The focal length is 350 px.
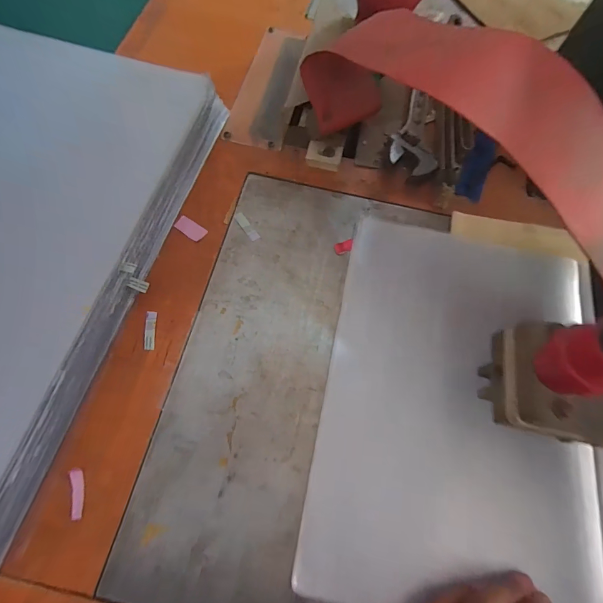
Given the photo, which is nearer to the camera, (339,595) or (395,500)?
(339,595)

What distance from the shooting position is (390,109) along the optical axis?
435 millimetres

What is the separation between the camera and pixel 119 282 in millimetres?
306

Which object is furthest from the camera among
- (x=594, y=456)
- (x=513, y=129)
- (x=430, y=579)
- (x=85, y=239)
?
(x=85, y=239)

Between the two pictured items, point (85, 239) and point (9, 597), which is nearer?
point (9, 597)

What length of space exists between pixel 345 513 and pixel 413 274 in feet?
0.724

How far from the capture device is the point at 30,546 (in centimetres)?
25.6

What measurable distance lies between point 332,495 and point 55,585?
0.210 m

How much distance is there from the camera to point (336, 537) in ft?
0.878

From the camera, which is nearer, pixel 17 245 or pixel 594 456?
pixel 17 245

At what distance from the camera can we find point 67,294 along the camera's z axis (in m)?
0.338

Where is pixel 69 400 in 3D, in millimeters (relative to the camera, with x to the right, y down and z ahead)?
(-186, 79, 277)

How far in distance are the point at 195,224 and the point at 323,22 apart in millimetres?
297

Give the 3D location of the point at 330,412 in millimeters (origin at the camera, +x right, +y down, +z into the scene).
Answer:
(25, 96, 302)

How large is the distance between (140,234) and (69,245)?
0.083 meters

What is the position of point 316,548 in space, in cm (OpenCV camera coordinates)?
(1.1, 18.7, 26.2)

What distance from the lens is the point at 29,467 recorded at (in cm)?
25.1

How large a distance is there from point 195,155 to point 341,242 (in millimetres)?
189

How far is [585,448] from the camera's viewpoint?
0.975 ft

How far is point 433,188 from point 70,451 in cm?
43.3

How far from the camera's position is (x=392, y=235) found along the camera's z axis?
0.357 meters

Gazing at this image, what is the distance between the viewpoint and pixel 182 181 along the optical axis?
37.0 cm

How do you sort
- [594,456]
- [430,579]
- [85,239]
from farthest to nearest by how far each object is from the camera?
[85,239] → [594,456] → [430,579]
